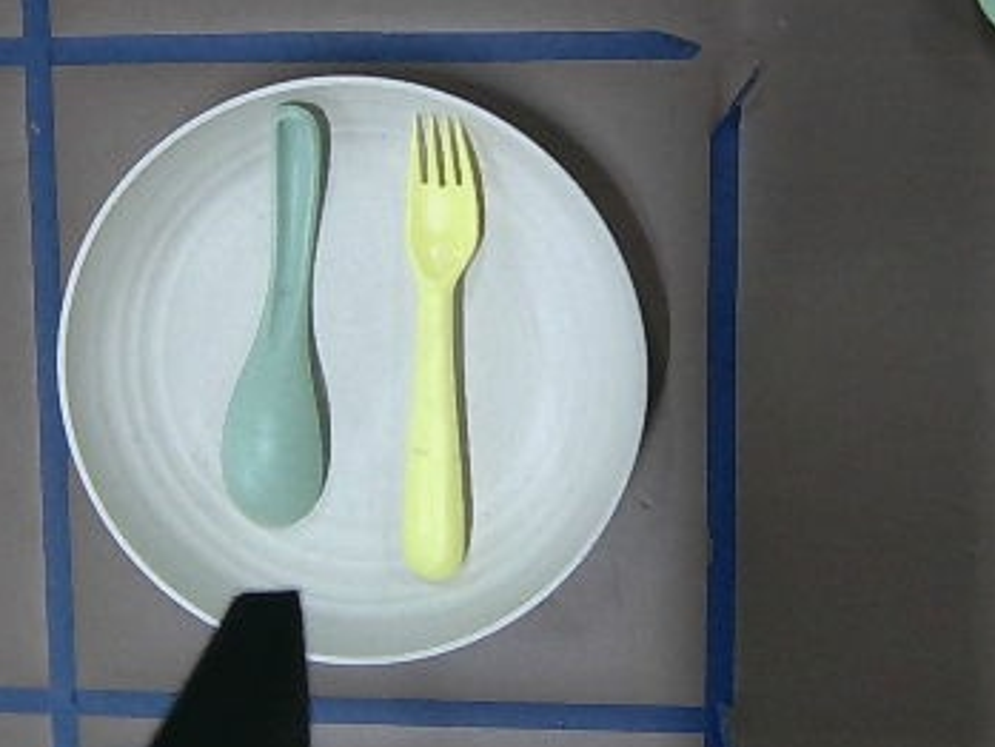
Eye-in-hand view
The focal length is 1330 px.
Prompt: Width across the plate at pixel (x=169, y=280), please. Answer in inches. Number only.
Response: 8.0

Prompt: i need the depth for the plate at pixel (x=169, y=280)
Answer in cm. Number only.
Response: 47.2

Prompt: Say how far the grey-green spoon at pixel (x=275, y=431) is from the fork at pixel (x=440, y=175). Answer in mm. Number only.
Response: 109

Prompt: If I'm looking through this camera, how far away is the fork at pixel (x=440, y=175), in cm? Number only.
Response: 45.6

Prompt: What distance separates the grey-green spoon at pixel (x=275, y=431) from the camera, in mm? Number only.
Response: 470

